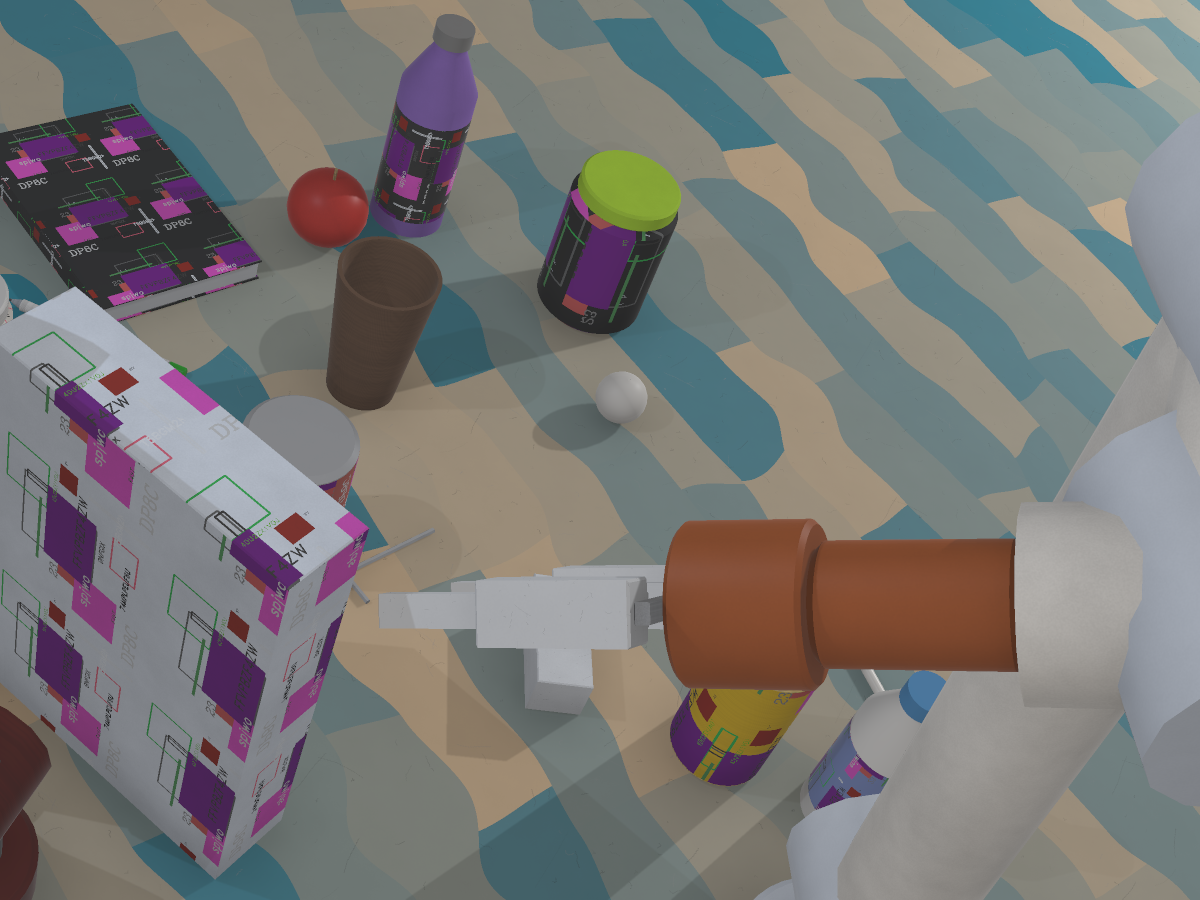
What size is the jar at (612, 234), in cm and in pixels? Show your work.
True span ~ 14.5 cm
Edges: (578, 329), (641, 155)
Apparent span = sqrt((641 - 578)**2 + (329 - 155)**2) = 185 px
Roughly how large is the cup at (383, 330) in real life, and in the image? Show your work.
True span ~ 12.5 cm
Edges: (376, 408), (393, 238)
Apparent span = sqrt((393 - 376)**2 + (408 - 238)**2) = 171 px
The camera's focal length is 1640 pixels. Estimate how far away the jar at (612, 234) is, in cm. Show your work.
Distance = focal length * true span / apparent span = 1640 * 14.5 / 185 = 128.5 cm
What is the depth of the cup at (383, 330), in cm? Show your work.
Distance = focal length * true span / apparent span = 1640 * 12.5 / 171 = 119.9 cm
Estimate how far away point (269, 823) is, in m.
0.95
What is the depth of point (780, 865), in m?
1.05
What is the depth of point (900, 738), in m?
1.00
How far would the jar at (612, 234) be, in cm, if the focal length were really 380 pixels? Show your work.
Distance = focal length * true span / apparent span = 380 * 14.5 / 185 = 29.8 cm
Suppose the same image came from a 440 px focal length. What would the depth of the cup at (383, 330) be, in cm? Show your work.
Distance = focal length * true span / apparent span = 440 * 12.5 / 171 = 32.2 cm
